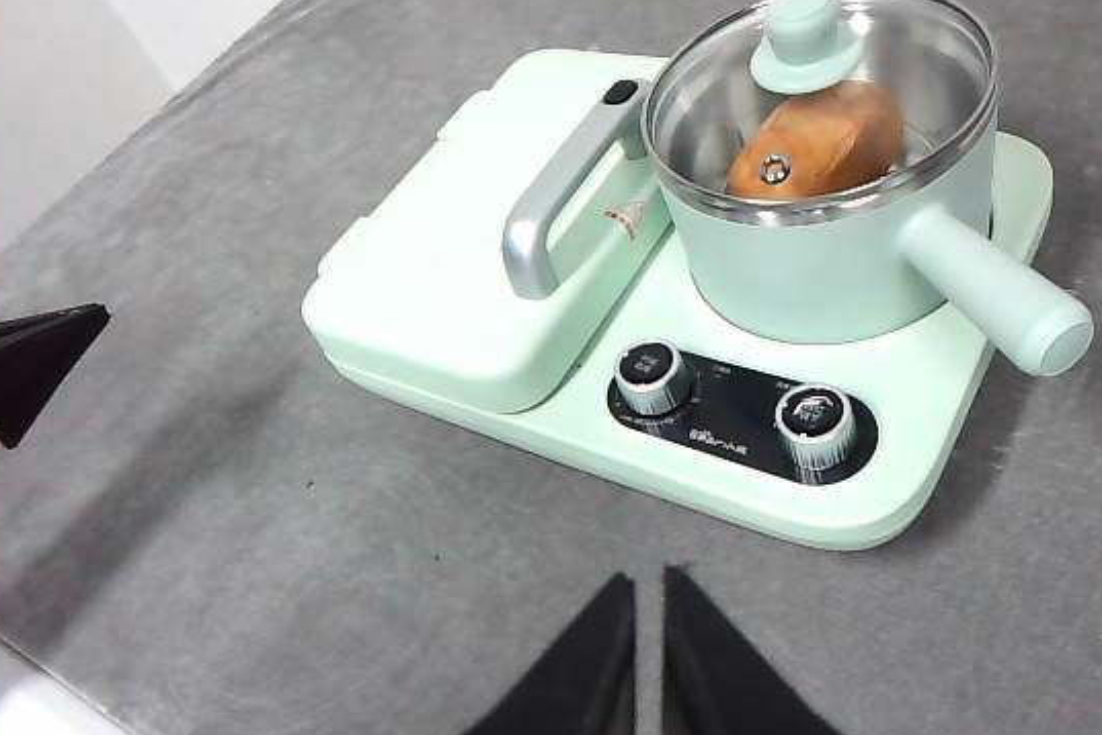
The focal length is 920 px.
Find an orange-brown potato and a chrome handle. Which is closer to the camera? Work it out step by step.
Orange-brown potato: at (840, 132), depth ≈ 40.4 cm
Chrome handle: at (612, 122), depth ≈ 47.1 cm
Depths: 40.4 < 47.1
Closer: orange-brown potato
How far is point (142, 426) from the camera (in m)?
0.62
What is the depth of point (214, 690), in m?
0.48
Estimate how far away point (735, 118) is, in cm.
44.0
